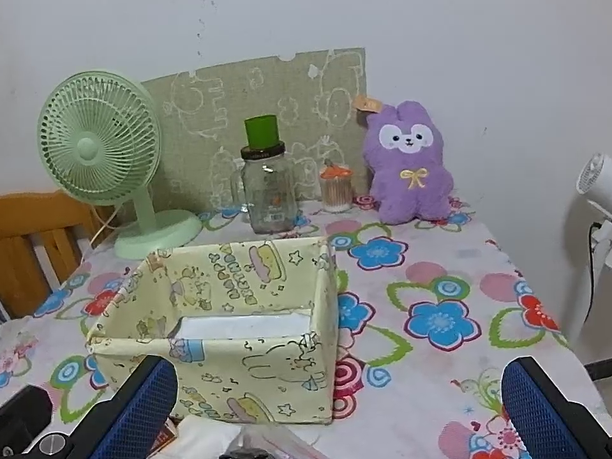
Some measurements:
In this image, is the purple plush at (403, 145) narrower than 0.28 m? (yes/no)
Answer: yes
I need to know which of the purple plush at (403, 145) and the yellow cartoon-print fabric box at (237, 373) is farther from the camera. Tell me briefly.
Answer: The purple plush sits farther back.
